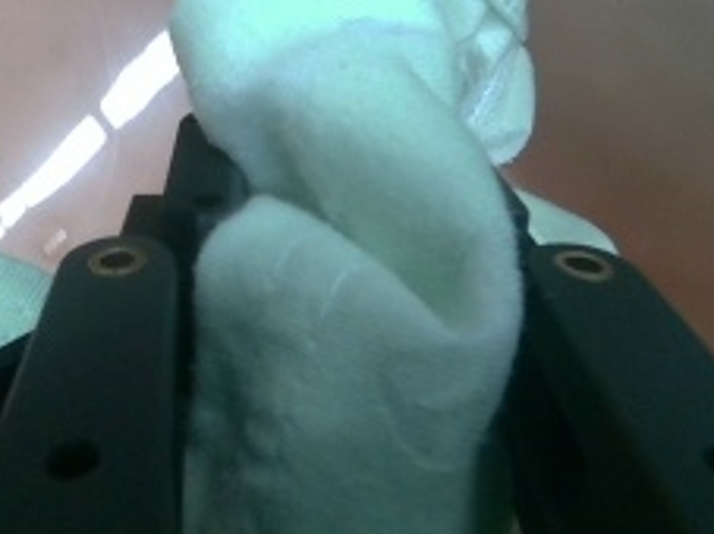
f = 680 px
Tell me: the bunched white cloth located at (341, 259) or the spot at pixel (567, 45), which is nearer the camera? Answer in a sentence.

Of the bunched white cloth located at (341, 259) and the spot at pixel (567, 45), the lower depth value goes to the bunched white cloth located at (341, 259).

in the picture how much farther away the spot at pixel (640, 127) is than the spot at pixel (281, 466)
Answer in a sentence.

The difference in camera distance, the spot at pixel (640, 127) minus the spot at pixel (281, 466), is 5.3 cm.

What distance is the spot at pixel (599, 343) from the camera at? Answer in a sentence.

The camera sees the spot at pixel (599, 343) at a depth of 7.2 cm.

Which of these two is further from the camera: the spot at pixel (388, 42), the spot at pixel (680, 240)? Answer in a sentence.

Comparing how far the spot at pixel (388, 42) and the spot at pixel (680, 240) are from the camera, the farther is the spot at pixel (680, 240).

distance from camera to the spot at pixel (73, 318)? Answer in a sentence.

From the viewpoint of this photo, the spot at pixel (73, 318) is 6.8 cm away.

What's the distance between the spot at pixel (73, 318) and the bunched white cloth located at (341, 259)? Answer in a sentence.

The actual distance between the spot at pixel (73, 318) and the bunched white cloth located at (341, 259) is close to 2.9 cm.

